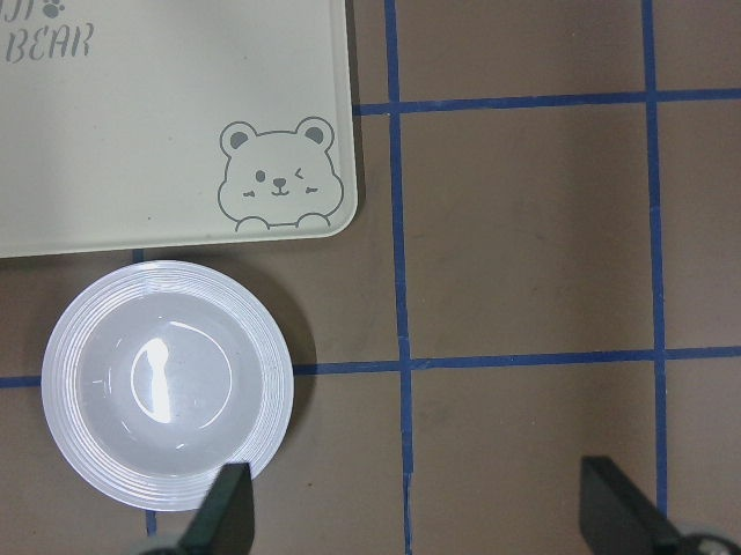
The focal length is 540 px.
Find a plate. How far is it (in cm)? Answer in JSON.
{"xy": [169, 384], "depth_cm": 49.7}
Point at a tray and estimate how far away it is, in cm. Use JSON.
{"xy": [152, 140], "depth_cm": 49.2}
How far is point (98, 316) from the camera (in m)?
0.474
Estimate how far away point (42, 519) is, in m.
0.508
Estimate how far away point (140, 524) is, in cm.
50.8
